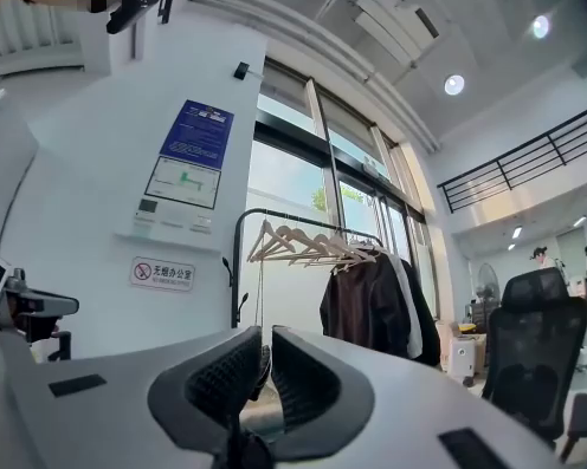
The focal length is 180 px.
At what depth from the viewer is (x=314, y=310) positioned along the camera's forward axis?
46.39 inches

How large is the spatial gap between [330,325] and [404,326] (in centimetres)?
48.3

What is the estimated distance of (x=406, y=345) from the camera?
66.3 cm

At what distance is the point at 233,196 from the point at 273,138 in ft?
3.507

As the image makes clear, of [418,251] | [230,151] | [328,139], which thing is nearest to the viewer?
[230,151]

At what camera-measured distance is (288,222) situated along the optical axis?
0.897 meters

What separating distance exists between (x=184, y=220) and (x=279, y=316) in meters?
0.779

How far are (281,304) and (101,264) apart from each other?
0.942 meters

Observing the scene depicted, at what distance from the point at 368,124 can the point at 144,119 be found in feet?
13.616

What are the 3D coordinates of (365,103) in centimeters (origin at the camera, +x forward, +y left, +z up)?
(310.2, -152.2, 263.9)

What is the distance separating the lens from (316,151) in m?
1.758

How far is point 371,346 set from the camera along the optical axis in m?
0.732

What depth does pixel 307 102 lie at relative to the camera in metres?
2.416

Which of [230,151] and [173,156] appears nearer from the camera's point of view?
[173,156]

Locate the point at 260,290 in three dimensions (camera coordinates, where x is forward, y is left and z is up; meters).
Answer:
(0.981, 0.182, -0.321)

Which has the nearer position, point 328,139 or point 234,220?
point 234,220

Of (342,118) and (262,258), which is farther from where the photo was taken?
(342,118)

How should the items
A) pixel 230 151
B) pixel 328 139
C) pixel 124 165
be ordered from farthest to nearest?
1. pixel 328 139
2. pixel 230 151
3. pixel 124 165

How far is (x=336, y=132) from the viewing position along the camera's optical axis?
2.553m

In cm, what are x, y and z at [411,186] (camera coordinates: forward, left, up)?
(362.4, -263.1, 106.4)

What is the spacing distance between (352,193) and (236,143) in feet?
4.917

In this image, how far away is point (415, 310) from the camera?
31.98 inches

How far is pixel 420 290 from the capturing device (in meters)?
0.879
